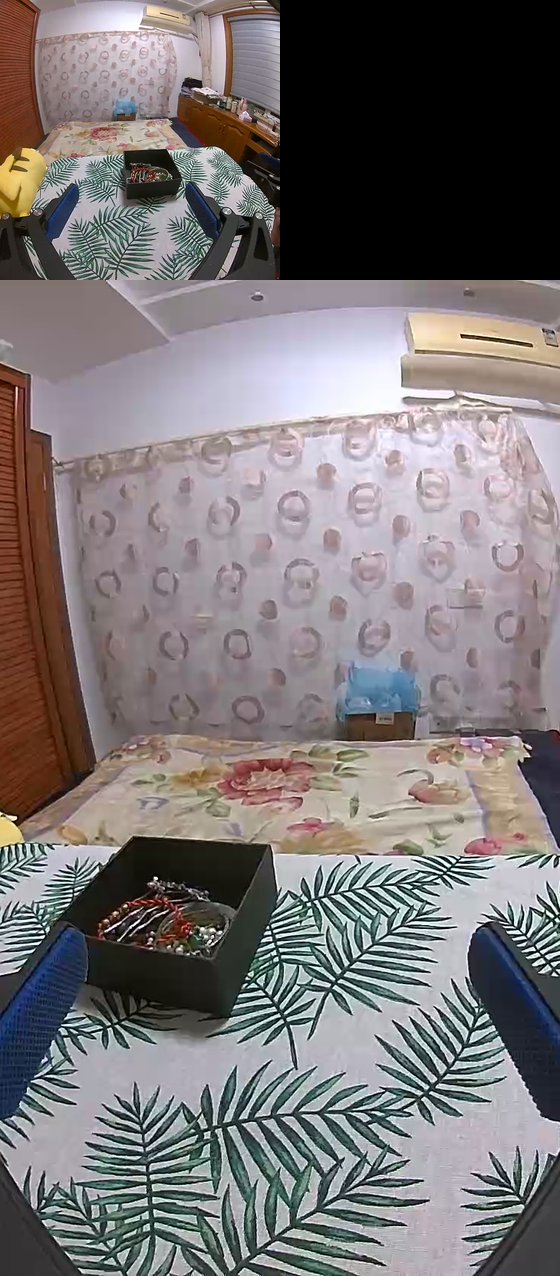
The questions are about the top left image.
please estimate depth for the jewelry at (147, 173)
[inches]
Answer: Around 13.6 inches.
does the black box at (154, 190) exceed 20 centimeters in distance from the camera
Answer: Yes.
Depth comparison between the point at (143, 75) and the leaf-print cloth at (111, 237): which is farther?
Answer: The point at (143, 75).
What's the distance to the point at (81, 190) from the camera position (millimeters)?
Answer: Around 299 millimeters.
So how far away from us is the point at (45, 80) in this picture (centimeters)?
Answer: Around 158.2 centimeters.
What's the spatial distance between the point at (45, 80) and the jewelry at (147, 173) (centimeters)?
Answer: Around 224.7 centimeters.
